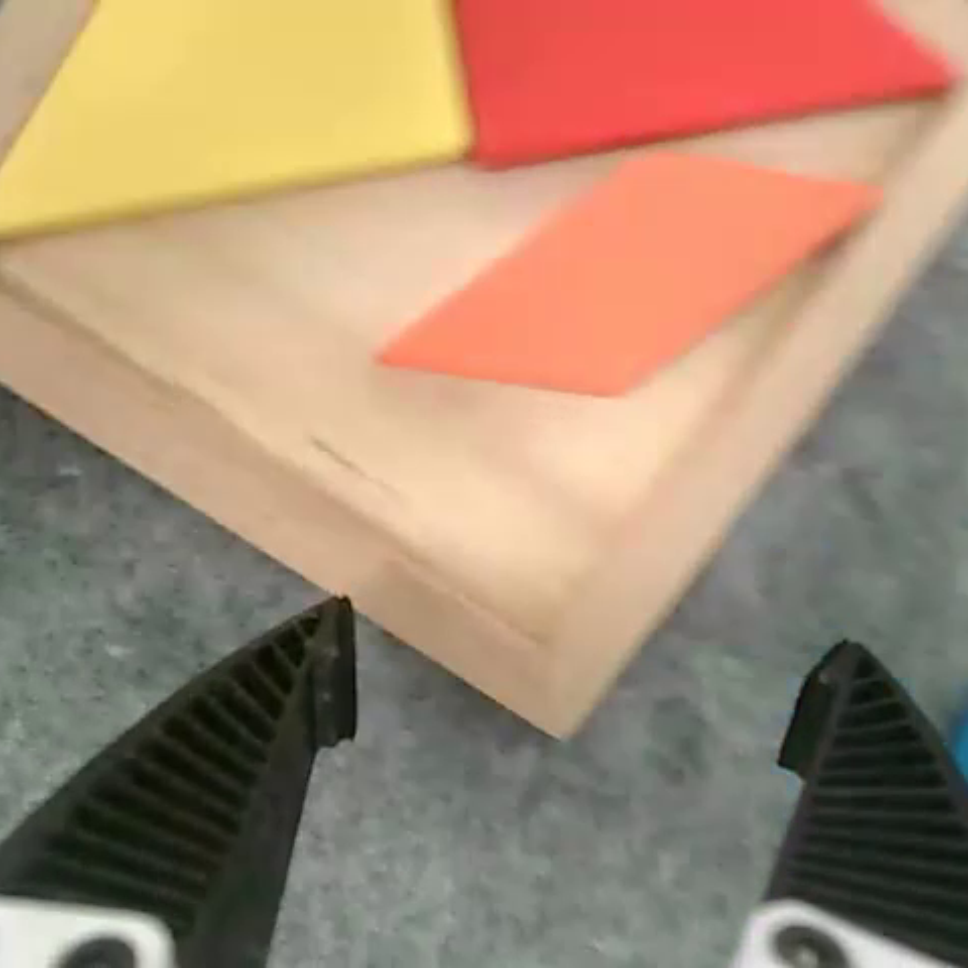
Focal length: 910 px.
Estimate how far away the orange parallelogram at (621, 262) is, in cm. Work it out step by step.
Real span ≈ 2.7 cm
Edge pixels: (577, 203), (686, 350)
Apparent span = √((686 − 577)² + (350 − 203)²) = 183 px
Distance from the camera = focal length × real span ÷ apparent span = 910 × 2.7 ÷ 183 = 13.4 cm
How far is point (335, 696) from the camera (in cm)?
11.5
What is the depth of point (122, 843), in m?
0.083
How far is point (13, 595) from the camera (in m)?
0.137
